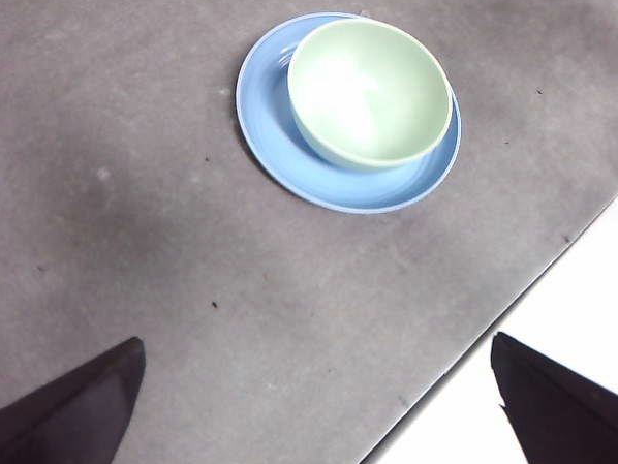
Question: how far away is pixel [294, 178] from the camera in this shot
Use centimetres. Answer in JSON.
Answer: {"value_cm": 38.9}

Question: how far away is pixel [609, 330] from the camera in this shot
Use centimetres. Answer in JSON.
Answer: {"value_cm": 40.2}

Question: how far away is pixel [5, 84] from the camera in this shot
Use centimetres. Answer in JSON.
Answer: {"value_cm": 38.6}

